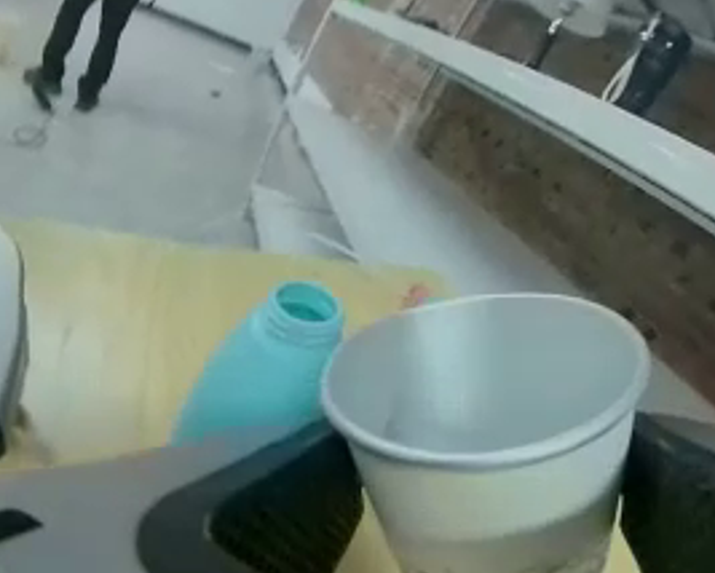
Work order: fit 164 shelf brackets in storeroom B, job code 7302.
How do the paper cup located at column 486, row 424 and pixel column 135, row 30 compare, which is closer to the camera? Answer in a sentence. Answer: That would be the paper cup located at column 486, row 424.
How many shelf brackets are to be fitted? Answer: The work order calls for 164 shelf brackets.
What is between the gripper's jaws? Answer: A paper cup is between the gripper's jaws.
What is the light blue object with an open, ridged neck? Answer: A plastic bottle
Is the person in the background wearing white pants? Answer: No, the person's pants are black.
